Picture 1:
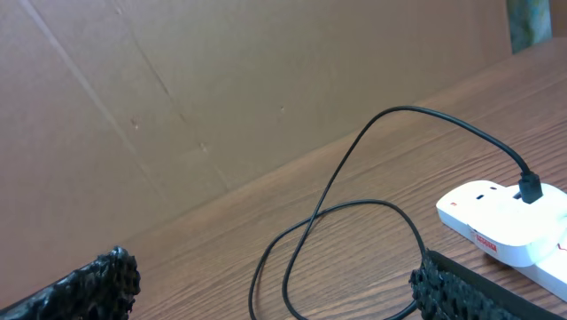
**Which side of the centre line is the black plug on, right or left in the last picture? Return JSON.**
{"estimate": "right"}

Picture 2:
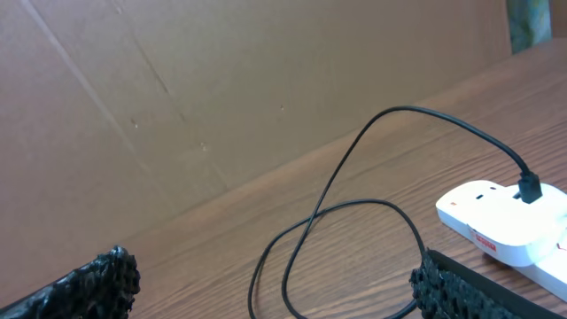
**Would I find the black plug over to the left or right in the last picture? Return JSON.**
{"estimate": "right"}

